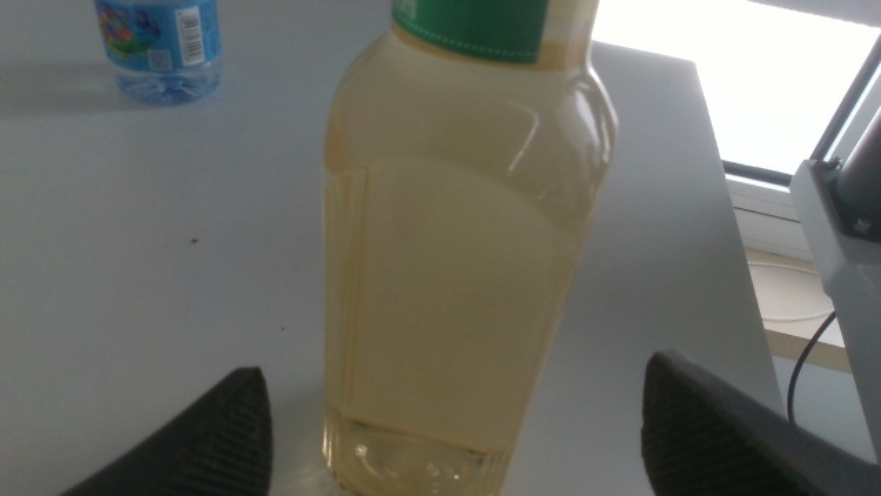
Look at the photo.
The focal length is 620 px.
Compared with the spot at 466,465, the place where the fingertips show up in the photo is higher.
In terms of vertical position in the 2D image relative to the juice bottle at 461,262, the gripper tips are further down.
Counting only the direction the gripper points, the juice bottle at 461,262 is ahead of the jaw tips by 27 millimetres.
